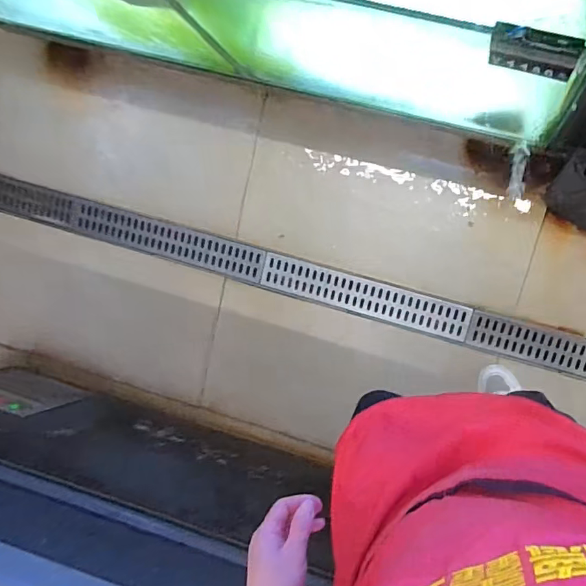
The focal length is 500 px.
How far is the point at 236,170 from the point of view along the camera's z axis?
1494 millimetres

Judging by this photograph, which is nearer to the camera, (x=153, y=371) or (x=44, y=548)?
(x=44, y=548)

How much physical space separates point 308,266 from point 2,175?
38.41 inches

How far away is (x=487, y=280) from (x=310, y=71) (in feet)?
2.13

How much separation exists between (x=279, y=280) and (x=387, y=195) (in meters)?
0.38

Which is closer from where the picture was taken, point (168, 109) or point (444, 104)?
point (444, 104)

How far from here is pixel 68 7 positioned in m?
1.20

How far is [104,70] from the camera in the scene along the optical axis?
1.60 meters

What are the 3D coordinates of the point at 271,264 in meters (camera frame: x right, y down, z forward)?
(-0.040, -0.070, 1.454)

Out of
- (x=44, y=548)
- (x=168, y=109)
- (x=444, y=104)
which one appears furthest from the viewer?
(x=168, y=109)

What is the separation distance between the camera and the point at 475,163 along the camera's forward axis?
124.5cm

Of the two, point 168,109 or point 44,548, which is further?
point 168,109

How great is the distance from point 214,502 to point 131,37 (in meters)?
1.00

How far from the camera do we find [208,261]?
1.50m

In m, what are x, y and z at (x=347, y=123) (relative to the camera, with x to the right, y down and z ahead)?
(0.164, -0.442, 1.393)

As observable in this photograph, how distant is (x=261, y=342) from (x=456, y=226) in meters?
0.66

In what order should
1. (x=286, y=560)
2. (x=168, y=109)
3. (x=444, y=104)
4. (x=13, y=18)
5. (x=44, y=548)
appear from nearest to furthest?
1. (x=286, y=560)
2. (x=44, y=548)
3. (x=444, y=104)
4. (x=13, y=18)
5. (x=168, y=109)

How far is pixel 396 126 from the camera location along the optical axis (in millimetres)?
1297

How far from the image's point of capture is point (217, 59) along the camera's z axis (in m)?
1.16

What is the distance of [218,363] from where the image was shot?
1.51m

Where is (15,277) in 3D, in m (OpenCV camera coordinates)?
(-0.850, -0.028, 1.837)

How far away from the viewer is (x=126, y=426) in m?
1.36

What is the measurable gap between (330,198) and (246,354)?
514 millimetres
